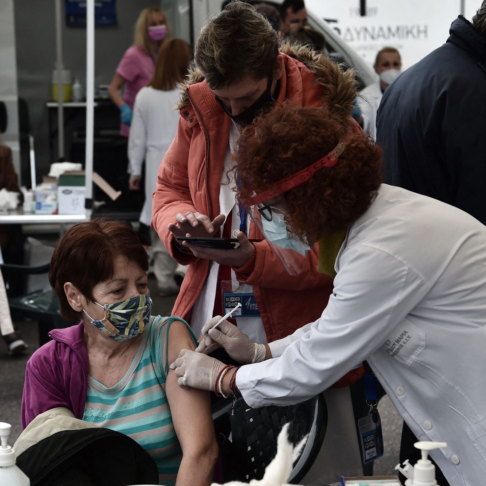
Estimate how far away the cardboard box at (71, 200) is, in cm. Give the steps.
Edges: (71, 186), (71, 214)
Actual size ≈ 18.1 cm
Size in the image = 214 - 186 = 28 px
Focal length ≈ 800 px
Depth = focal length × actual size / size in the image = 800 × 18.1 / 28 = 517.1 cm
